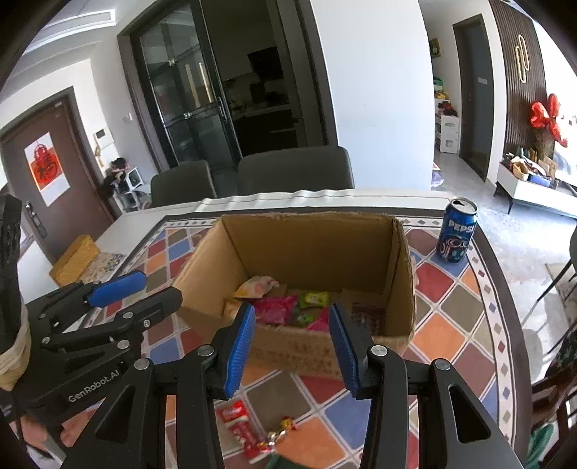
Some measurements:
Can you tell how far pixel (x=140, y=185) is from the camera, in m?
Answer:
about 1.725 m
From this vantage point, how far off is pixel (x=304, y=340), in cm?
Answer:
about 15.4 cm
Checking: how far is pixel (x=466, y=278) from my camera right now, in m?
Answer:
about 0.297 m
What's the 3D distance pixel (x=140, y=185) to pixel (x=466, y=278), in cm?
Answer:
about 236.5 cm
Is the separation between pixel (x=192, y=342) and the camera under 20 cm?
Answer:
no
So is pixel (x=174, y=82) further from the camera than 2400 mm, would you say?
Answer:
no
